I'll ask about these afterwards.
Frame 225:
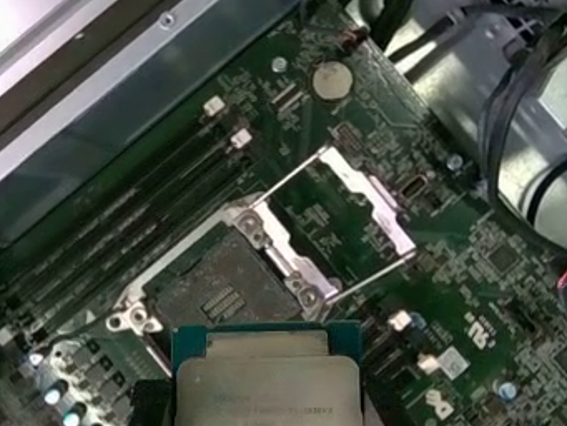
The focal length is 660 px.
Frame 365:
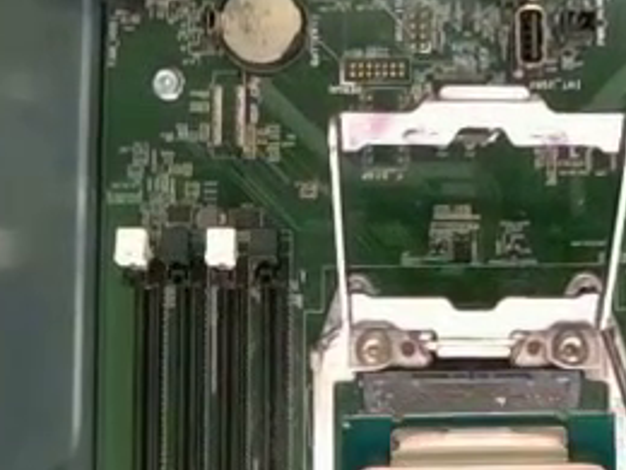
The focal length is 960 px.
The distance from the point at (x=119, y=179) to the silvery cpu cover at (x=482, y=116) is 9.8 centimetres.
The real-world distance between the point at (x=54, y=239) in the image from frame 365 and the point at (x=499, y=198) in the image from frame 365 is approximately 10.3 centimetres.
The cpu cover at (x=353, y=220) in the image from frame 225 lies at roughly 33.6 centimetres from the camera.
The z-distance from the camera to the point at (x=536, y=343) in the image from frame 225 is 34.3 centimetres.
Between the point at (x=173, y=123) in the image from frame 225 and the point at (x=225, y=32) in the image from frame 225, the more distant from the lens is the point at (x=173, y=123) in the image from frame 225.
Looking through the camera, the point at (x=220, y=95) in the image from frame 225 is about 33.0 centimetres away.
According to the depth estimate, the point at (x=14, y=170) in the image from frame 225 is 18.2 centimetres from the camera.
